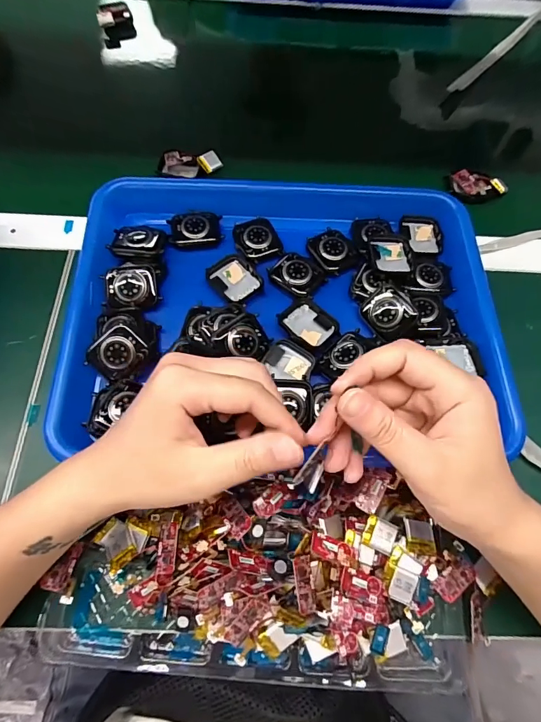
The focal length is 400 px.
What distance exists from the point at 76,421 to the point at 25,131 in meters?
1.461

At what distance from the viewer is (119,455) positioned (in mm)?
202

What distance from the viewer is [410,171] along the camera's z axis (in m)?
0.908

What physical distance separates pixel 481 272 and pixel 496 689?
26.77 inches

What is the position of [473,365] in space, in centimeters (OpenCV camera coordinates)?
(15.6, 0.3, 30.4)

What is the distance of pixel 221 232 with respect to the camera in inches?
13.82

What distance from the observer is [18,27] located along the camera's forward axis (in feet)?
3.772

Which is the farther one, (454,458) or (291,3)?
(291,3)

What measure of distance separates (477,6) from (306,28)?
241 millimetres

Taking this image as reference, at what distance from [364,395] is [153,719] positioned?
1.076 ft

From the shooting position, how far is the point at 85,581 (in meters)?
0.262

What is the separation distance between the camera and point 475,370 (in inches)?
11.85

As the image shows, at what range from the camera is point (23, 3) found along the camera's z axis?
3.686 feet

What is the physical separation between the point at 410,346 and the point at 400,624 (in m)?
0.174

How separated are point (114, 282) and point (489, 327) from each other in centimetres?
29.6

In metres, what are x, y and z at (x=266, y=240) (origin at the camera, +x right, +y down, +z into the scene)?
(-0.003, -0.105, 0.346)

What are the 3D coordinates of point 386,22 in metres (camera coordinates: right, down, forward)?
(0.170, -0.496, 0.581)

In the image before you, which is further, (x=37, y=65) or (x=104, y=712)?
(x=37, y=65)

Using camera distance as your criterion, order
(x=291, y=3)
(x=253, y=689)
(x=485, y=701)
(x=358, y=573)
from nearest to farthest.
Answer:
(x=358, y=573)
(x=253, y=689)
(x=291, y=3)
(x=485, y=701)

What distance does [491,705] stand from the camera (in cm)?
61.6

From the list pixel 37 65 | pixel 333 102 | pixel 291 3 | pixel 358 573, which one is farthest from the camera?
pixel 37 65

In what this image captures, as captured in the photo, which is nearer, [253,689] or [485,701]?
[253,689]

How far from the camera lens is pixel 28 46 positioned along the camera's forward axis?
118.8 cm
